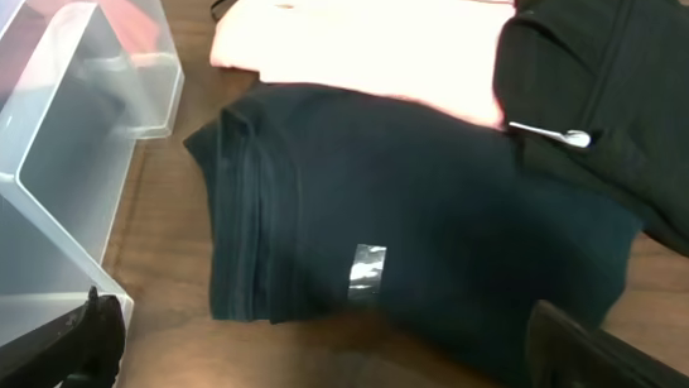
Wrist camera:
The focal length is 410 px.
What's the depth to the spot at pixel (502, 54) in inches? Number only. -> 8.7
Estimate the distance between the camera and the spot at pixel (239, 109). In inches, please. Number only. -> 8.3
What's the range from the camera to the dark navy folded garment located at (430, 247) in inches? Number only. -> 6.6
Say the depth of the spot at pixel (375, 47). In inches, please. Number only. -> 9.1
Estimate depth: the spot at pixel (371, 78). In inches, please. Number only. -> 8.8
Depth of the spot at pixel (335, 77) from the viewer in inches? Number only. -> 8.9
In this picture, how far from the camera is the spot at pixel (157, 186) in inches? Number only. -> 9.1
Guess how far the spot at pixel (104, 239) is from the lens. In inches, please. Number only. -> 8.4
